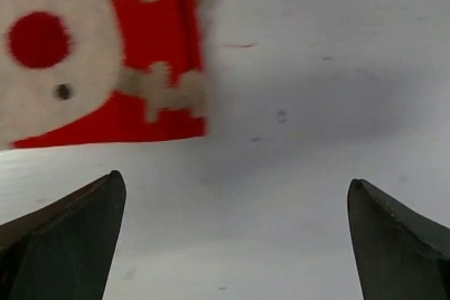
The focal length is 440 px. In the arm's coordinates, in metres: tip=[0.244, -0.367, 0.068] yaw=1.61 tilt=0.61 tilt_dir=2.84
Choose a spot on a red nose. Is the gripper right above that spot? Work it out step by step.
Red nose: at (38, 39)
Going straight down, the gripper lands at: (213, 137)
Error right in the picture ≈ -0.069 m
Error up in the picture ≈ 0.046 m
Picture right, in the arm's axes = (cos(yaw), sin(yaw)) = (cos(1.61), sin(1.61)) = (-0.039, 0.999)
Picture up, in the arm's axes = (-sin(yaw), cos(yaw)) = (-0.999, -0.039)
Move = error right · picture right + error up · picture up = -0.069 · (-0.039, 0.999) + 0.046 · (-0.999, -0.039) = (-0.043, -0.071) m
New position = tip + move = (0.244, -0.367) + (-0.043, -0.071) = (0.201, -0.438) m
Distance to move = √((-0.043)² + (-0.071)²) = 0.083 m
Lined up (within 0.02 m)? 0.083 ≥ 0.02, so no
